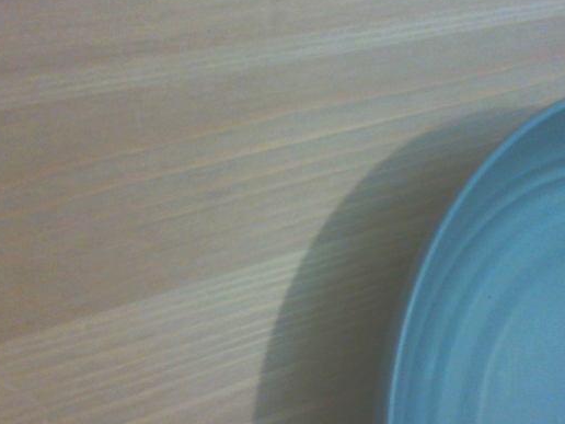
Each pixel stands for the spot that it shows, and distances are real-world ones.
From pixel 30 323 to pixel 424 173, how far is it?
0.349 ft

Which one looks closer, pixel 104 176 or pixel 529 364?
pixel 104 176

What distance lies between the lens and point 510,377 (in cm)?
17.2

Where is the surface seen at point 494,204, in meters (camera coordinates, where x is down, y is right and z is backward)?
(-0.002, 0.055, -0.174)

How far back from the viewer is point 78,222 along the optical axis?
0.477ft

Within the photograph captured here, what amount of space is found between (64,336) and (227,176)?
0.05m

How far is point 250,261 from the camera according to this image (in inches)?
6.23

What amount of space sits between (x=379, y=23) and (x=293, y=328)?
8.8cm

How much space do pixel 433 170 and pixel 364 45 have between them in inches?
1.54

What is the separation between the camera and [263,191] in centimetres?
16.3

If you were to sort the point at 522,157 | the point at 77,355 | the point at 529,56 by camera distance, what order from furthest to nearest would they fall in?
the point at 529,56
the point at 522,157
the point at 77,355

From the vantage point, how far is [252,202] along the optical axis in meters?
0.16

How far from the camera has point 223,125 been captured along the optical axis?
163mm

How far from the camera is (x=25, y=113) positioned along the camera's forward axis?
0.15 meters

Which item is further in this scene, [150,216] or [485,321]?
[485,321]

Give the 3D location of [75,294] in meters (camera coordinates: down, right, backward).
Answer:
(0.018, -0.044, -0.142)

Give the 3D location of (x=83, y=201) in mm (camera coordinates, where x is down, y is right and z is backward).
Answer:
(-2, -44, -147)

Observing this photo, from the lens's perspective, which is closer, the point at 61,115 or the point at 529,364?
the point at 61,115

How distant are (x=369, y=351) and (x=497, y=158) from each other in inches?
2.20

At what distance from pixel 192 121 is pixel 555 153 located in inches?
3.84

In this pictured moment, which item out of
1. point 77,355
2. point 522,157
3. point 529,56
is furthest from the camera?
point 529,56

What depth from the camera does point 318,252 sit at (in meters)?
0.17

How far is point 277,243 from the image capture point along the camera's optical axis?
16.2 centimetres
